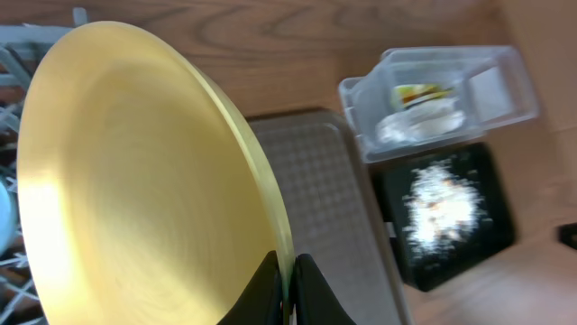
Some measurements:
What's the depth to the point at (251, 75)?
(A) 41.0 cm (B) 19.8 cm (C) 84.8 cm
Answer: A
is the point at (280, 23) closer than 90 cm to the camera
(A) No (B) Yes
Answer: B
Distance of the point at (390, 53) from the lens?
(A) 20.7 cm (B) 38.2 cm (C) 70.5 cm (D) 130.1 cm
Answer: B
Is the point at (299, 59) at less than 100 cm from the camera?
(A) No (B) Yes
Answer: B
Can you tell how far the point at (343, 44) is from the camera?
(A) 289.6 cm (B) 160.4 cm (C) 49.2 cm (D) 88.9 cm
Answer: C
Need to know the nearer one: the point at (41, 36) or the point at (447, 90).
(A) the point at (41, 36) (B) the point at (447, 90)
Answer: A
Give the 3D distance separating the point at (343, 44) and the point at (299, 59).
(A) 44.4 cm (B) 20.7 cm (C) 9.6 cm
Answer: C
